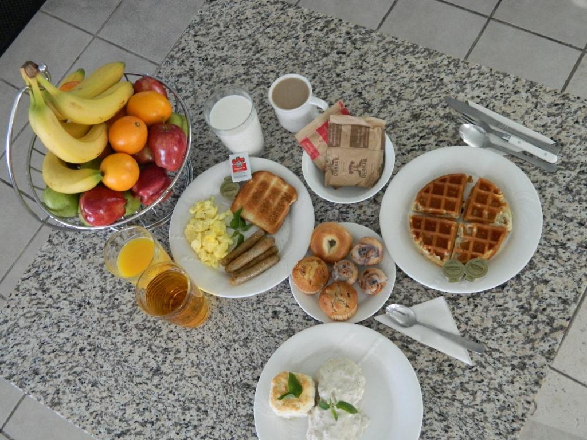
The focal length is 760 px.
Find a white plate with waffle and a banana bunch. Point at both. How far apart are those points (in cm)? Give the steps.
White plate with waffle: pixel (477, 169), depth: about 123.9 cm
Banana bunch: pixel (74, 121), depth: about 116.5 cm
Offset across the image: about 63.4 cm
Depth offset = 123.9 - 116.5 = 7.4 cm
Total distance = sqrt(offset across the image^2 + depth offset^2) = sqrt(63.4^2 + 7.4^2) = 63.8 cm
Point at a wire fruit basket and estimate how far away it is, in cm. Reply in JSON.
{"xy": [75, 224], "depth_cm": 122.2}
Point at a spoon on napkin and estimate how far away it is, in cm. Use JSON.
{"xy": [411, 320], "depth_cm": 118.1}
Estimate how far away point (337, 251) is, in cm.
120.3
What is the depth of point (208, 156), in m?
1.370
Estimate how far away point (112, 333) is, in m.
1.275
